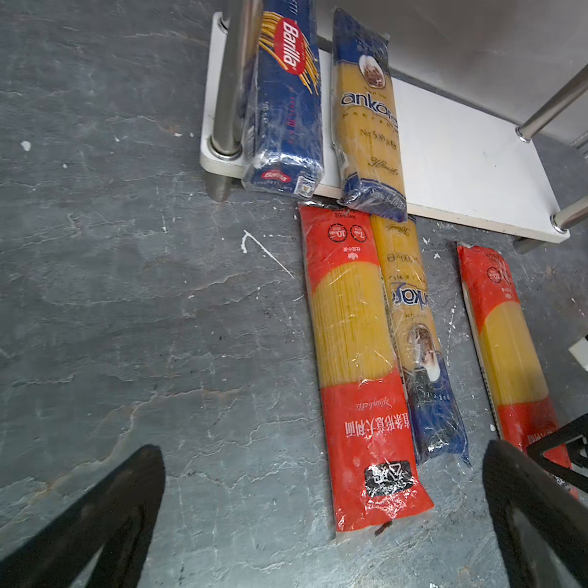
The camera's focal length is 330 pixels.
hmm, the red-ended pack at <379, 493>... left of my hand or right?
right

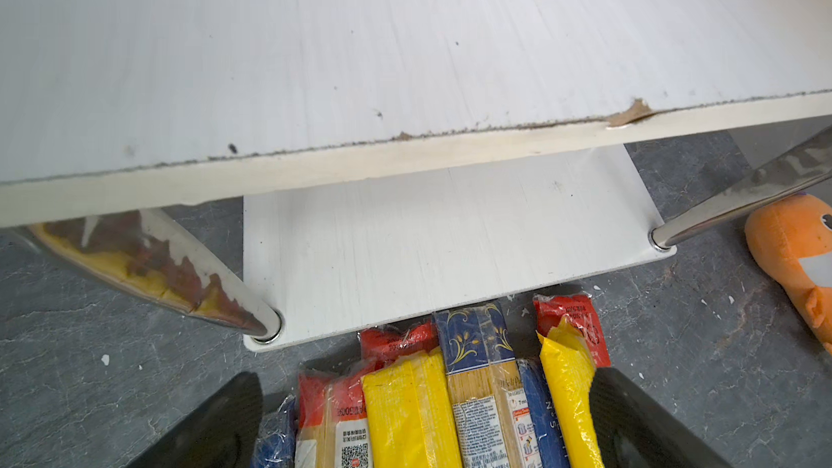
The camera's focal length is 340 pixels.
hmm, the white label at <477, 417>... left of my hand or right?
right

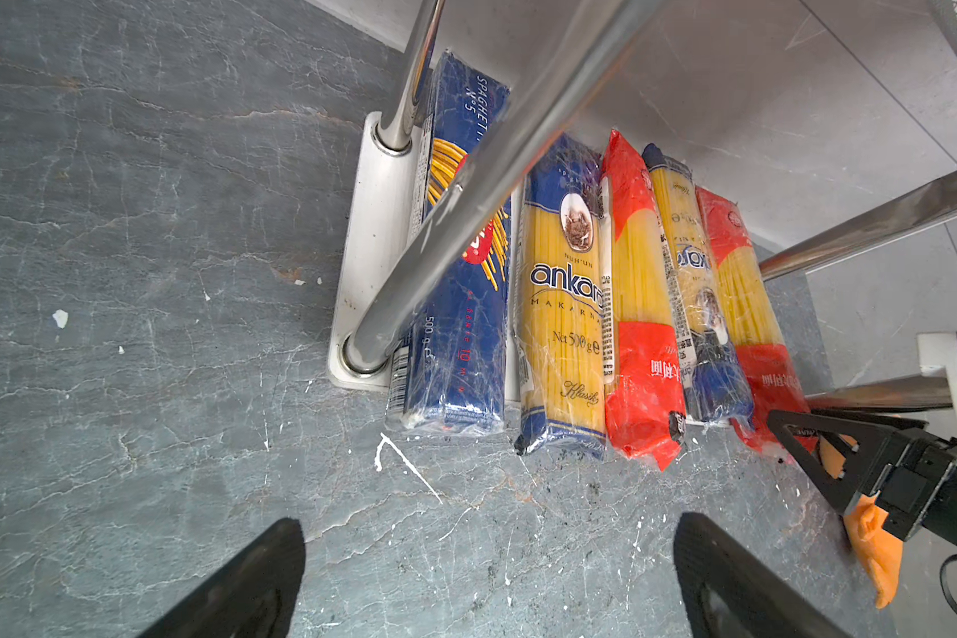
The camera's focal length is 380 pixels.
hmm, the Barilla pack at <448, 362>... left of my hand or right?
left

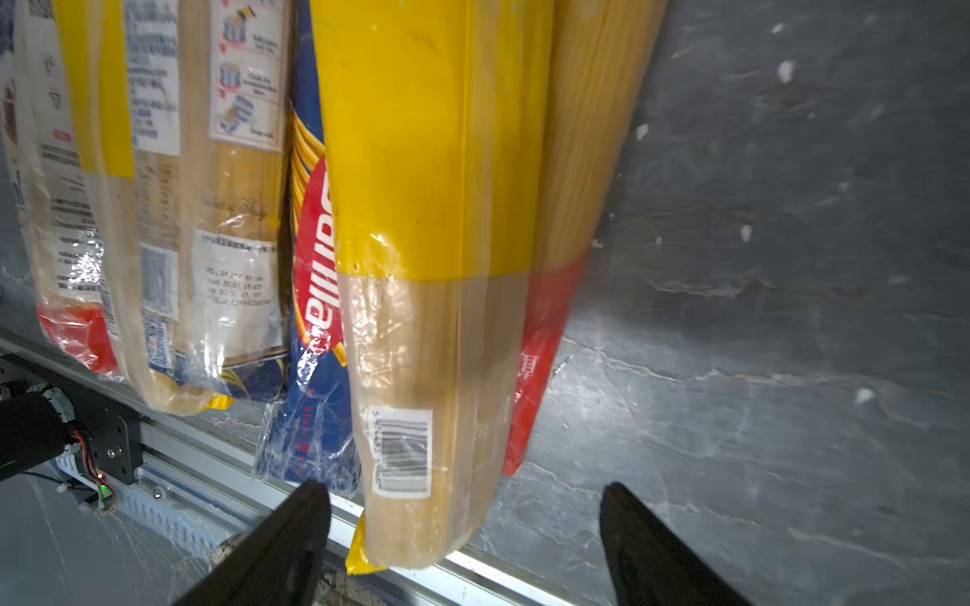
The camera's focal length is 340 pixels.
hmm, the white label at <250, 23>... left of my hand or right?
left

